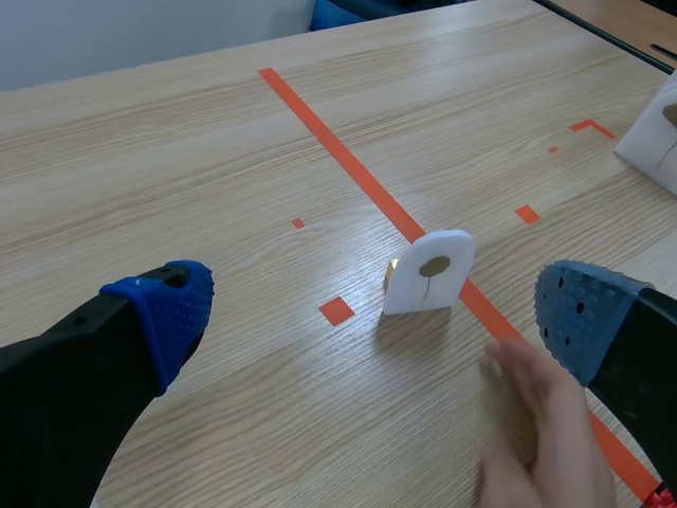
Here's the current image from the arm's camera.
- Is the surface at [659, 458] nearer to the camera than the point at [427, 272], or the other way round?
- The surface at [659, 458].
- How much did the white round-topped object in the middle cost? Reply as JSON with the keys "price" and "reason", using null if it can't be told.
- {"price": null, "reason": "The photo doesn't show what it cost."}
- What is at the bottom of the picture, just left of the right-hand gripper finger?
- A person's hand
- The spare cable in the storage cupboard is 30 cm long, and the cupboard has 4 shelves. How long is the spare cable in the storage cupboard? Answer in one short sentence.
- The spare cable is 30 cm long.
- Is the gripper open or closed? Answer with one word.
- Open
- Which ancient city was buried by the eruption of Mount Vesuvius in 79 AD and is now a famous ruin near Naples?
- Pompeii
